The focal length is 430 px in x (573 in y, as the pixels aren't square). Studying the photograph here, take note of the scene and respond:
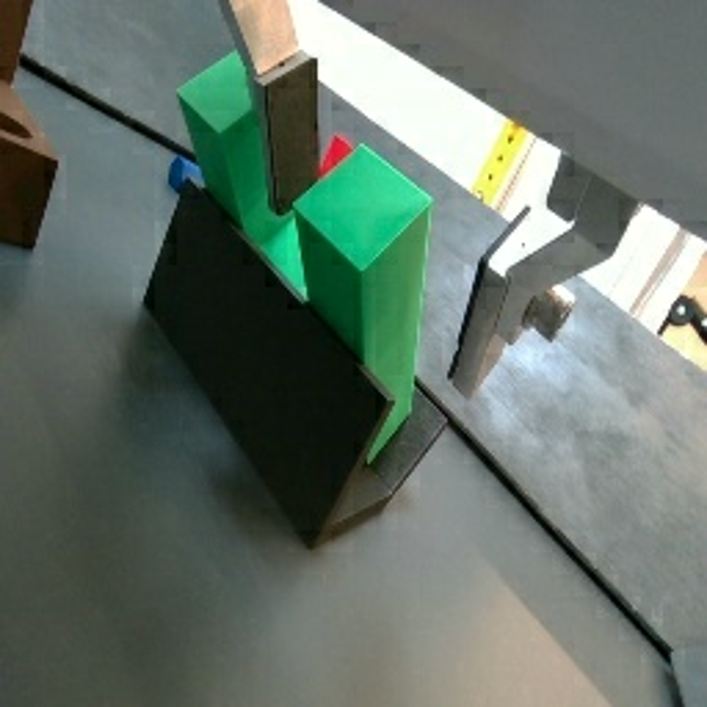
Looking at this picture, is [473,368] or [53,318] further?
[53,318]

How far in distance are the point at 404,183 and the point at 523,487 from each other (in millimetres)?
261

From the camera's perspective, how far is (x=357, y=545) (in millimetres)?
165

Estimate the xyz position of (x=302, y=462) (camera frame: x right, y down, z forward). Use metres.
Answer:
(-0.015, 0.028, 0.151)

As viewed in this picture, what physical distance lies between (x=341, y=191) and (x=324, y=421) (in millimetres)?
56

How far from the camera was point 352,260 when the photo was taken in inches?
4.72

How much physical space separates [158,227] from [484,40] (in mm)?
256

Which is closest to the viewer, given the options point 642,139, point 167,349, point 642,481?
point 642,139

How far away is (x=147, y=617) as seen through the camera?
9.7cm

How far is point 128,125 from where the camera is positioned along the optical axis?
428mm

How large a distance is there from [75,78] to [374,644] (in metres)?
0.43

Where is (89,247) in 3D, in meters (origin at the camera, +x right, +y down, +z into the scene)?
(-0.122, -0.039, 0.204)

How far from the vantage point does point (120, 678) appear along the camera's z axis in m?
0.09

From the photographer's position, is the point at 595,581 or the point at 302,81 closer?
the point at 302,81

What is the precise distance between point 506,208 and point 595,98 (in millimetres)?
519

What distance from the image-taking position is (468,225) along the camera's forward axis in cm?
46.6

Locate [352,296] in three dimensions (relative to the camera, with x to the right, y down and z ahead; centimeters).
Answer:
(0.2, -1.3, 12.8)

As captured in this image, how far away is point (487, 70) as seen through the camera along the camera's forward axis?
7.1 centimetres

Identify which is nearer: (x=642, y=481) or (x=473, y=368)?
(x=473, y=368)

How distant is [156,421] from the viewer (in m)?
0.15

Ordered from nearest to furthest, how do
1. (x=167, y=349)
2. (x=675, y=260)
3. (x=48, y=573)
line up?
1. (x=48, y=573)
2. (x=167, y=349)
3. (x=675, y=260)

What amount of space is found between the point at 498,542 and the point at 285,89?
215 mm

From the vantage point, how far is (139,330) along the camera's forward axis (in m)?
0.18
